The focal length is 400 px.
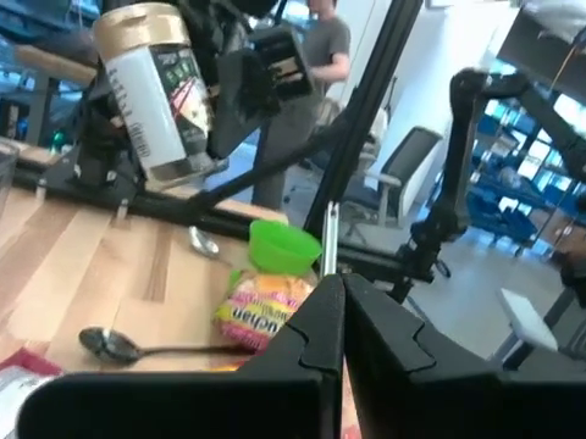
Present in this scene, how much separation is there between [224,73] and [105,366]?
26.0cm

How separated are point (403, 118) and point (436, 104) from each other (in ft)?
1.209

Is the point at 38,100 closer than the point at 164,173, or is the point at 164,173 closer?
the point at 164,173

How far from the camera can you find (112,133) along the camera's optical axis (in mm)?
560

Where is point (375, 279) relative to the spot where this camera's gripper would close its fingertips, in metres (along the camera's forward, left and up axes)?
(0.648, -0.145, -0.097)

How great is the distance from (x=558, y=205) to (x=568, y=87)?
141.9 centimetres

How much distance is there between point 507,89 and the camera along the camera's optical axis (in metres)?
0.611

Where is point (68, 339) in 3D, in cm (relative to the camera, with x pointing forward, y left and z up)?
(35.4, 19.7, -10.6)

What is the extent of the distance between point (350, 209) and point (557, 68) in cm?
363.4

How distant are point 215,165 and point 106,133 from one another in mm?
359

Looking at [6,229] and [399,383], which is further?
[6,229]

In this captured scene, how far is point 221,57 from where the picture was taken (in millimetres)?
288

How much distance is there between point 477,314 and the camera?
3041 mm

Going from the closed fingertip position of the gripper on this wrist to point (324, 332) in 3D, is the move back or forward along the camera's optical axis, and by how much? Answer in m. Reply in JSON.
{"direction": "back", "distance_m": 0.038}

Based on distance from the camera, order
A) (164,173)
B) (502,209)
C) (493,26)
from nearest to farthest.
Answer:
(164,173) → (493,26) → (502,209)

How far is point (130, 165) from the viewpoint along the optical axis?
63.3 cm

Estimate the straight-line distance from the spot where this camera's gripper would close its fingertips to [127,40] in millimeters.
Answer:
221

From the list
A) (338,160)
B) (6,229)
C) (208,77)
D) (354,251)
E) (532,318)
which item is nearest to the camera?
(208,77)

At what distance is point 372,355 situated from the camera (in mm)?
73

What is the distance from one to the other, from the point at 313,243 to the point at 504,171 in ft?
15.014

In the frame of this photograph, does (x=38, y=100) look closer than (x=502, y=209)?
Yes

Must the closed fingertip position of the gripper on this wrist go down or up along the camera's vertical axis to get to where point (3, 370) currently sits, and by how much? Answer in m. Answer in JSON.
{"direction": "down", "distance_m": 0.081}

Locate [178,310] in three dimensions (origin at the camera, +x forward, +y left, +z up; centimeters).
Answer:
(44.4, 12.6, -10.1)

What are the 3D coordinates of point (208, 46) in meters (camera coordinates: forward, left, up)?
(0.307, 0.065, 0.133)

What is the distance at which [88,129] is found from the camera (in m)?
0.555

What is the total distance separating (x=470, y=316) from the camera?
9.745 ft

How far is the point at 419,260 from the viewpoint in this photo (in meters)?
0.781
